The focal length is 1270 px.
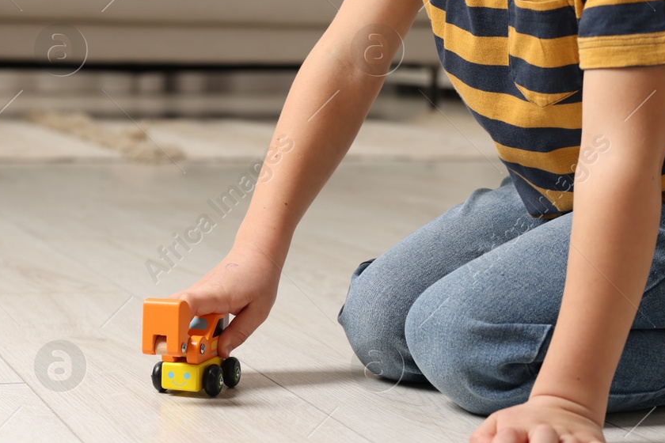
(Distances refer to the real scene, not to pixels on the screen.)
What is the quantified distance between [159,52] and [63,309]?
1961 millimetres

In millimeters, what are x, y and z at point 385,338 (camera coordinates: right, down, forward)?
(37, 82, 904)

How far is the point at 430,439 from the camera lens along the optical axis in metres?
0.78

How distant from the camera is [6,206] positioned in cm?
169

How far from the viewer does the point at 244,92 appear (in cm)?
433

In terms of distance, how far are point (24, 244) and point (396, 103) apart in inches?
98.7

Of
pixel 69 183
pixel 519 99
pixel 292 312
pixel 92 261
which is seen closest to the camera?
pixel 519 99

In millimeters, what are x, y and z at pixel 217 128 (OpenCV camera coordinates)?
(-261, -211, 2865)

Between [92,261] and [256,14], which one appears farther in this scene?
[256,14]

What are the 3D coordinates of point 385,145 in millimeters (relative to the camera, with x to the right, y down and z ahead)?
(107, -152, 2575)

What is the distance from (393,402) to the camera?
87cm

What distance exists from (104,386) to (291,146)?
0.21 meters

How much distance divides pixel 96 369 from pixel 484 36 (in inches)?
14.2

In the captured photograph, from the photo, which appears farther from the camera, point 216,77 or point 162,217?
point 216,77

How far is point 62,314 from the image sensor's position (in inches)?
42.6

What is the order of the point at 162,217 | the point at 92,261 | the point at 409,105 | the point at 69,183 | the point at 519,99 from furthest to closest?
the point at 409,105, the point at 69,183, the point at 162,217, the point at 92,261, the point at 519,99

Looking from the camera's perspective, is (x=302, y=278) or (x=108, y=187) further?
(x=108, y=187)

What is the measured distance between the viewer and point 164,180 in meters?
2.01

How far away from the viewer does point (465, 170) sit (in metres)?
2.28

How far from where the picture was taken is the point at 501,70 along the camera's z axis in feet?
2.73

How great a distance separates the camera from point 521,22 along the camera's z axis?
788mm

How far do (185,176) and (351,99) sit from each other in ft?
3.88

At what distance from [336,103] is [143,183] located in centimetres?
111
